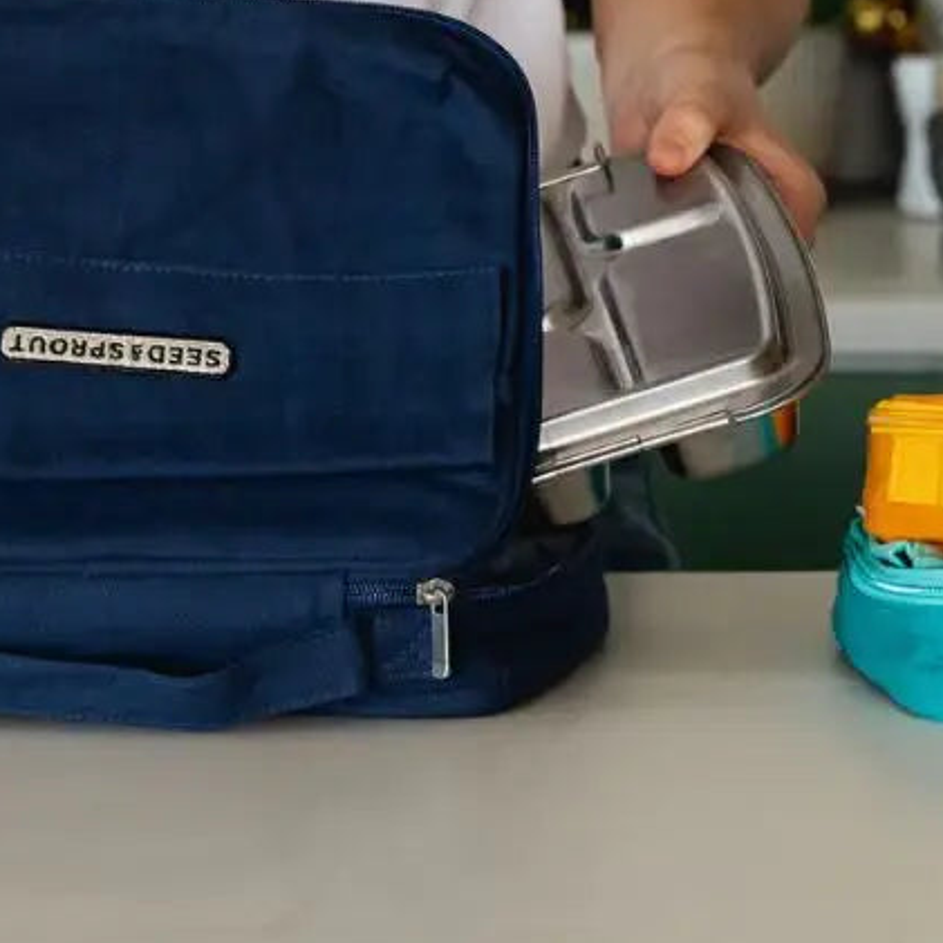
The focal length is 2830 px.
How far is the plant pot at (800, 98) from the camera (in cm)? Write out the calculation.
Edges: (828, 27), (811, 167)
Physical size ~ 13.6 cm
Apparent size = sqrt((828 - 811)**2 + (167 - 27)**2) = 141 px
Depth = focal length * physical size / apparent size = 2830 * 13.6 / 141 = 273.0 cm
